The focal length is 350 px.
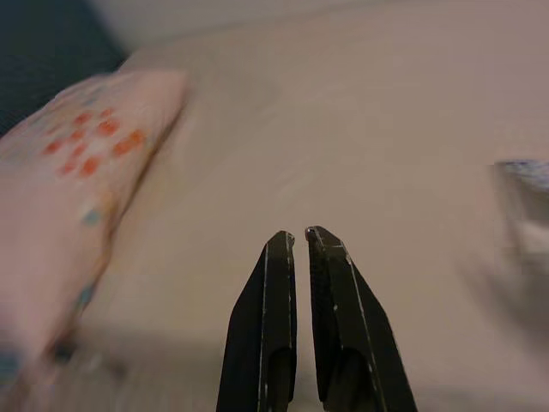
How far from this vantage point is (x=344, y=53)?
77.5 centimetres

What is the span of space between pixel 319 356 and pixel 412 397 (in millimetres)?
23

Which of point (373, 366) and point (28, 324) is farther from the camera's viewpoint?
point (28, 324)

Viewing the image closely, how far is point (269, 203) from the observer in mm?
553

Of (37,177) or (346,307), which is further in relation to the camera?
(37,177)

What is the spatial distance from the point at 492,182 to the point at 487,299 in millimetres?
172

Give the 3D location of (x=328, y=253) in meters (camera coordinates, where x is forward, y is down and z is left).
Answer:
(0.086, 0.012, -0.013)

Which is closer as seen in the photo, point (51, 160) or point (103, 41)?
point (51, 160)

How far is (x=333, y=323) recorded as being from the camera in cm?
7.2

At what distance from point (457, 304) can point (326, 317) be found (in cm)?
38.1

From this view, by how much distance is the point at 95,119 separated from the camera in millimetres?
650

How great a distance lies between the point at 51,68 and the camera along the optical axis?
841mm

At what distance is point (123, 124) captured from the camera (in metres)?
0.662

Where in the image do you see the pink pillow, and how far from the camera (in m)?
(77, 172), 0.590 m

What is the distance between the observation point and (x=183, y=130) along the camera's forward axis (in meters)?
0.757

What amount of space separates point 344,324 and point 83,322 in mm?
609

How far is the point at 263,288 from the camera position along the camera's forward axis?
0.079 metres

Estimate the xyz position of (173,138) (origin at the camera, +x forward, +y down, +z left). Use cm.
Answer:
(75.1, -14.2, 22.3)
